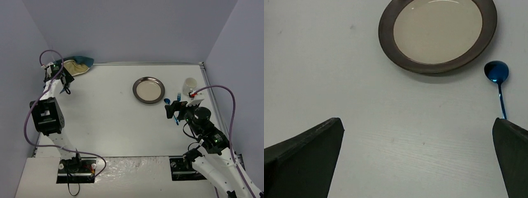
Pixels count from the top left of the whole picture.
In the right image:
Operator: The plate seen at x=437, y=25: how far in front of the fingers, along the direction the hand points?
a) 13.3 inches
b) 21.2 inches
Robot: a)
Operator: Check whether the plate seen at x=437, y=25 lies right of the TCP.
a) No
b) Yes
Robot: b)
